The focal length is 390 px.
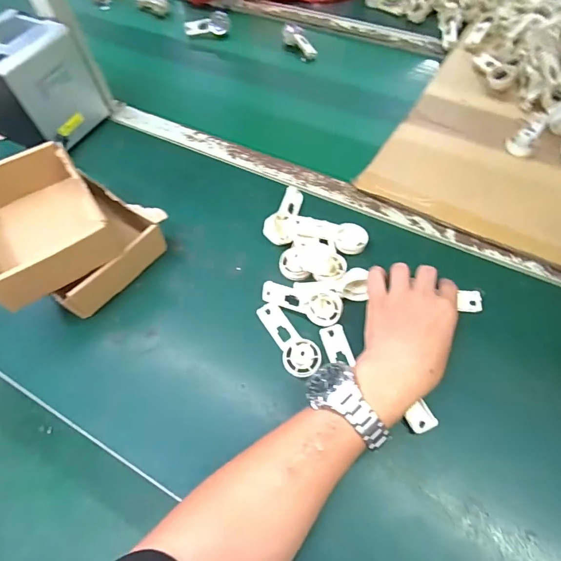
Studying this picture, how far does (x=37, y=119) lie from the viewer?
555mm

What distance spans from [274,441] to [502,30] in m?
0.833

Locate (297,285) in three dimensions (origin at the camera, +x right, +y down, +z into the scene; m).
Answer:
(0.020, 0.005, 0.450)

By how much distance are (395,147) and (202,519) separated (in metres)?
0.534

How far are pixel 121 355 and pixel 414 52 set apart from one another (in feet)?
2.446

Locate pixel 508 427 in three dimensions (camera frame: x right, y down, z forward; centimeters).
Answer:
(25.4, 16.4, 43.1)

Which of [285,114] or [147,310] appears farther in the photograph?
[285,114]

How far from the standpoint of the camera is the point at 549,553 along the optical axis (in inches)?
12.82

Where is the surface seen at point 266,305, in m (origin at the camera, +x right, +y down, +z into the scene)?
(-0.016, 0.029, 0.451)

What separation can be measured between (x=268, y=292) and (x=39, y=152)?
32.5 centimetres

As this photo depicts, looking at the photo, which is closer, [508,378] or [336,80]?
[508,378]

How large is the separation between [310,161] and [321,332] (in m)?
0.481

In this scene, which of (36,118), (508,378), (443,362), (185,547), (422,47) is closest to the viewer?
(185,547)

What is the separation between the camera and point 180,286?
0.486m

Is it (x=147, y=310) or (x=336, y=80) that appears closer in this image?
(x=147, y=310)

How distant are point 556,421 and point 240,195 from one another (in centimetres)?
47.0

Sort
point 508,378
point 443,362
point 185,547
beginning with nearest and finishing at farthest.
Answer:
point 185,547 < point 443,362 < point 508,378

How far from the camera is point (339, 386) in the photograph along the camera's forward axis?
32.6 cm

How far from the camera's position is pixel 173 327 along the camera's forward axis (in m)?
0.469

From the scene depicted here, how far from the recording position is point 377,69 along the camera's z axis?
29.61 inches

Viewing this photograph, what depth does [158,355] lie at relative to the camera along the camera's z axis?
456 mm

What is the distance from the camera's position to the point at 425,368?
1.129 feet

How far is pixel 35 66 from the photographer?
53.1 cm
